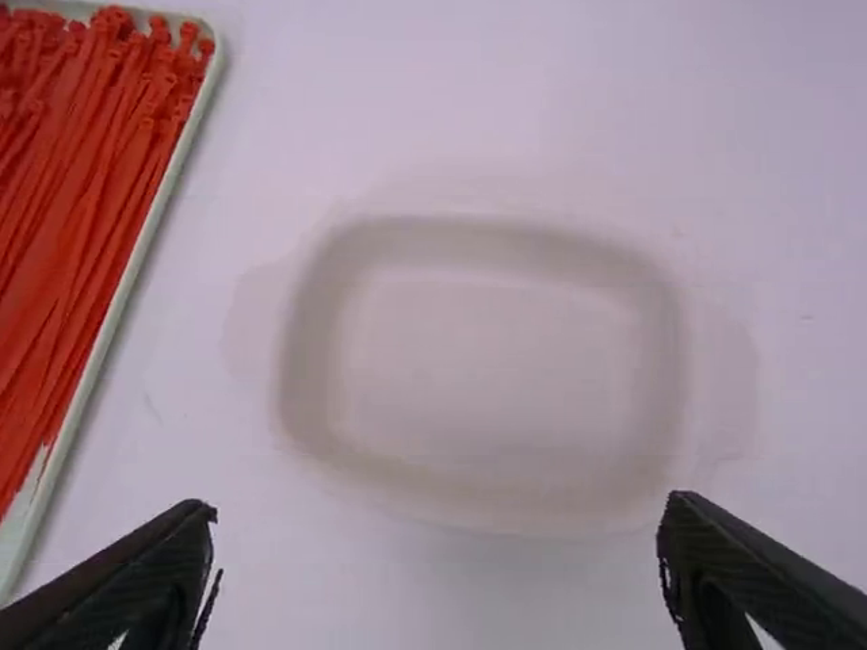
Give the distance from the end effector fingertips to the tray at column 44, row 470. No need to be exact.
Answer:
28 cm
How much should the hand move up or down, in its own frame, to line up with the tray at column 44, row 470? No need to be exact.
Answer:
down by 11 cm
